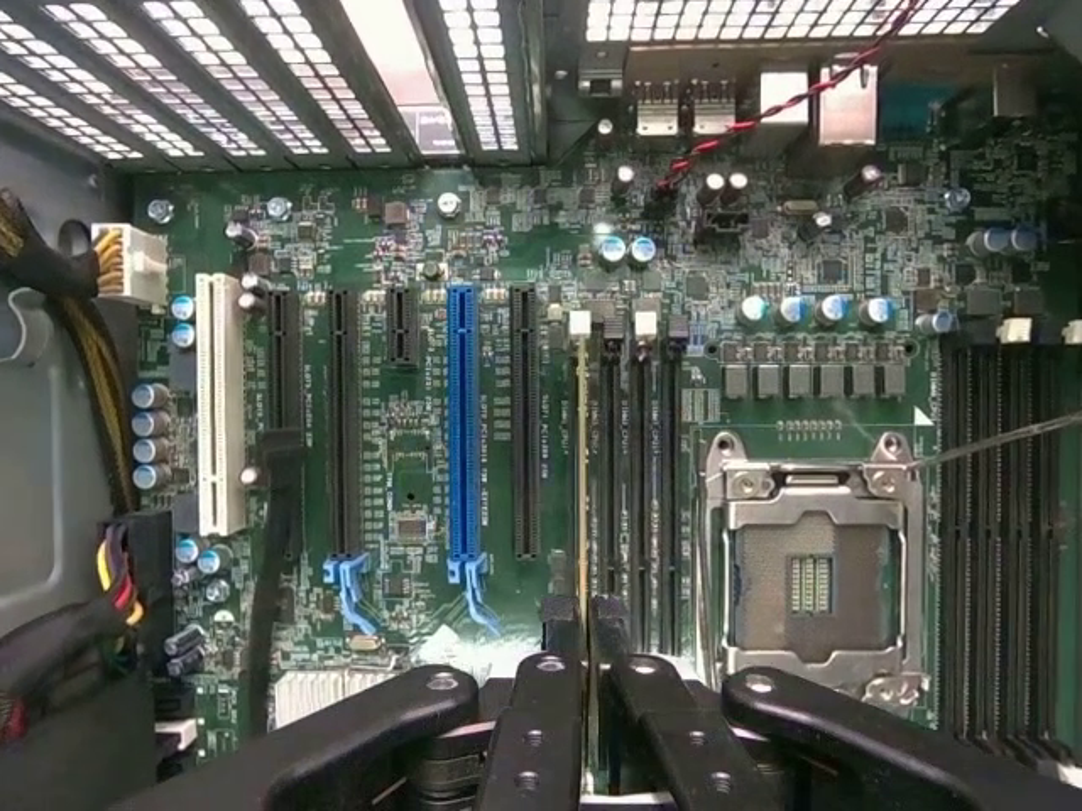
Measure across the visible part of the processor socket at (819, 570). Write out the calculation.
Real span ≈ 7.7 cm
Endpoints: (697, 569), (922, 571)
Span in the image = √((922 - 697)² + (571 - 569)²) = 225 px
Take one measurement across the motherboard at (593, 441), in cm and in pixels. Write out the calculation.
Real span ≈ 29.4 cm
Endpoints: (141, 461), (1011, 424)
Span in the image = √((1011 - 141)² + (461 - 424)²) = 871 px
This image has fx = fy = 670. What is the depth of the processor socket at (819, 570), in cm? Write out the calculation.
Distance from the camera = focal length × real span / span in the image = 670 × 7.7 / 225 = 22.9 cm
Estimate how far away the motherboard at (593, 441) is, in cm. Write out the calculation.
Distance from the camera = focal length × real span / span in the image = 670 × 29.4 / 871 = 22.6 cm
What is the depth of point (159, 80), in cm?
16.6
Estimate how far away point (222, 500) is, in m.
0.216
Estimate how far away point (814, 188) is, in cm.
22.5
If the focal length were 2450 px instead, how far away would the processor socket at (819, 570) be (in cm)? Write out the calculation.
Distance from the camera = focal length × real span / span in the image = 2450 × 7.7 / 225 = 83.8 cm
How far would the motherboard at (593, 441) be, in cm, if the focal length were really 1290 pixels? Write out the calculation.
Distance from the camera = focal length × real span / span in the image = 1290 × 29.4 / 871 = 43.5 cm
